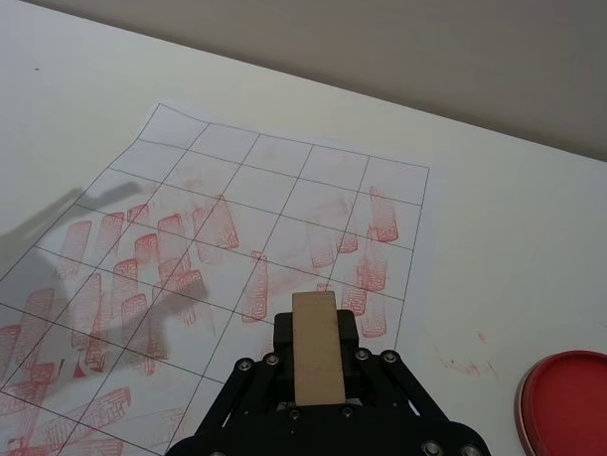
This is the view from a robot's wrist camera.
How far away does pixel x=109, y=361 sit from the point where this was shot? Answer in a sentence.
The distance between the camera and pixel x=109, y=361 comes out to 18.5 centimeters.
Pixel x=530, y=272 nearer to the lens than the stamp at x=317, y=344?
nope
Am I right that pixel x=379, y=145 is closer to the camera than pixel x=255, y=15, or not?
yep
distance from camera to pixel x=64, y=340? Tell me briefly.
Pixel x=64, y=340 is at a depth of 19.0 centimeters.
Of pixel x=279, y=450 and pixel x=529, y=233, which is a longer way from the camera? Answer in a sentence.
Comparing how far pixel x=279, y=450 and pixel x=529, y=233 are from the camera, the farther is pixel x=529, y=233.
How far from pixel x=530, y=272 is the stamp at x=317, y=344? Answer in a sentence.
distance from the stamp at x=317, y=344 to pixel x=530, y=272 is roughly 13.5 centimeters
